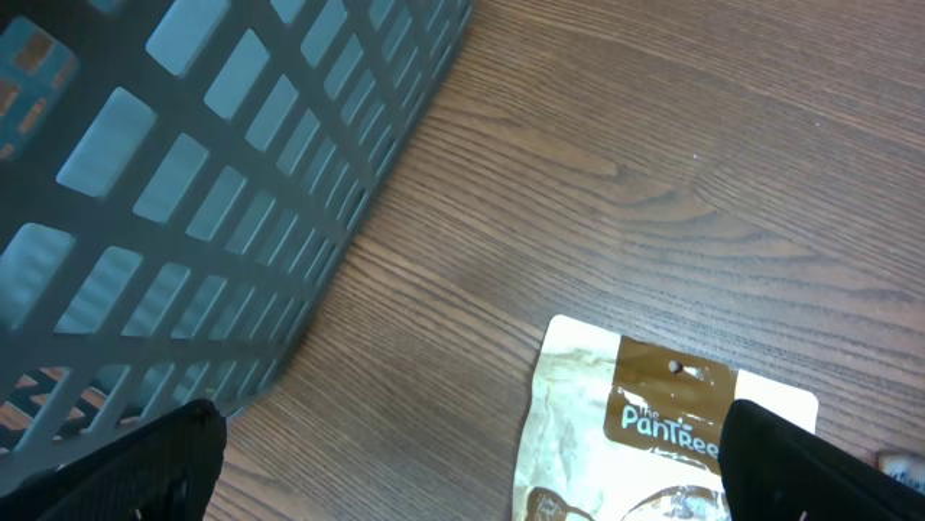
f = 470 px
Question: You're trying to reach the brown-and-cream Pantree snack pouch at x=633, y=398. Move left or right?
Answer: right

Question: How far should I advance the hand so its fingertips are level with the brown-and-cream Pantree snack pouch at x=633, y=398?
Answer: 133 millimetres

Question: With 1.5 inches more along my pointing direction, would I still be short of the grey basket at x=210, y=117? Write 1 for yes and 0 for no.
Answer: 1

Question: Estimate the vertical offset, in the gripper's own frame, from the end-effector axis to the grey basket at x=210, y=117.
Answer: 50 millimetres up

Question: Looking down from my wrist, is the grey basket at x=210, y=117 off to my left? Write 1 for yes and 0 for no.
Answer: 1

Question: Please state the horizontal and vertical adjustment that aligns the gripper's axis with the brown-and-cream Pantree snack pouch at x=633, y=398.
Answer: 96 millimetres right and 114 millimetres down

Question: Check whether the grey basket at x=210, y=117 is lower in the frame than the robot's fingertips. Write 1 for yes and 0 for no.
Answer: 0

